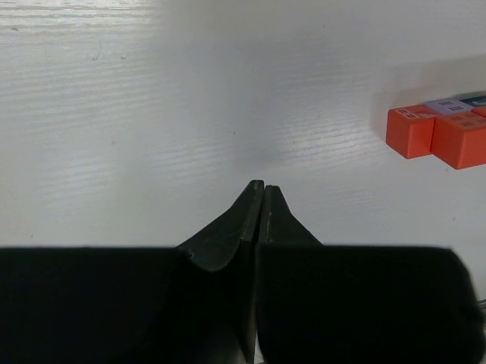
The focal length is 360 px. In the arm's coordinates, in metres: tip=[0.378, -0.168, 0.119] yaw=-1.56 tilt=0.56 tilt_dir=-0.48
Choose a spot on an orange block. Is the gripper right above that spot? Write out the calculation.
Orange block: at (464, 141)
Spot straight below the gripper: (226, 117)
Offset right in the image ~ 0.147 m
Offset up in the image ~ -0.009 m
Image right, in the arm's axes = (cos(yaw), sin(yaw)) = (cos(-1.56), sin(-1.56)) = (0.011, -1.000)
Image up, in the arm's axes = (-sin(yaw), cos(yaw)) = (1.000, 0.011)
Move = offset right * image right + offset up * image up = 0.147 * (0.011, -1.000) + (-0.009) * (1.000, 0.011) = (-0.007, -0.147) m
New position = tip + move = (0.378, -0.168) + (-0.007, -0.147) = (0.371, -0.315) m
Distance to move = sqrt((-0.007)**2 + (-0.147)**2) = 0.147 m
Lined up (within 0.02 m)? 0.147 >= 0.02, so no
